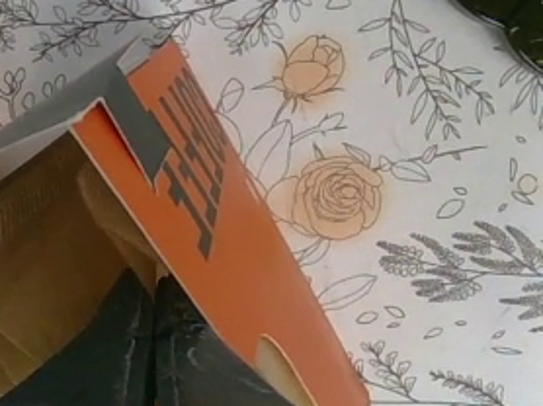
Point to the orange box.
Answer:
[223, 233]

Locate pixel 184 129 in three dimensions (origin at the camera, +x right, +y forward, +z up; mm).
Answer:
(-21, 178, 17)

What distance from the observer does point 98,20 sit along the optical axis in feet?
0.708

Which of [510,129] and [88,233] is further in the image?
[510,129]

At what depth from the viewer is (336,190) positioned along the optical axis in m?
0.235

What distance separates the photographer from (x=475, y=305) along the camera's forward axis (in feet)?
0.814

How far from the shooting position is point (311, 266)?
24.0cm

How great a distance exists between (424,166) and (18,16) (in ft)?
0.420

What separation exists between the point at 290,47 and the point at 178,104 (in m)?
0.052

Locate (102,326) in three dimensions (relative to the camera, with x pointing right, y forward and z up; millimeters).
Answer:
(-24, 106, -17)

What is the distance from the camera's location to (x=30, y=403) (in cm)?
7.9

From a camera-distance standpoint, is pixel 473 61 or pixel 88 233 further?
pixel 473 61

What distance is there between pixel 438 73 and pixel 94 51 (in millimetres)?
100

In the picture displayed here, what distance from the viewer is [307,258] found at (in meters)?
0.239

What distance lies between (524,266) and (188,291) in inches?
5.93

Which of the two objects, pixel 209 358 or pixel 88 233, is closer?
pixel 209 358

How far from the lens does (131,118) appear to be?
0.474 feet

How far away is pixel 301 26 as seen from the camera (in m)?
0.222
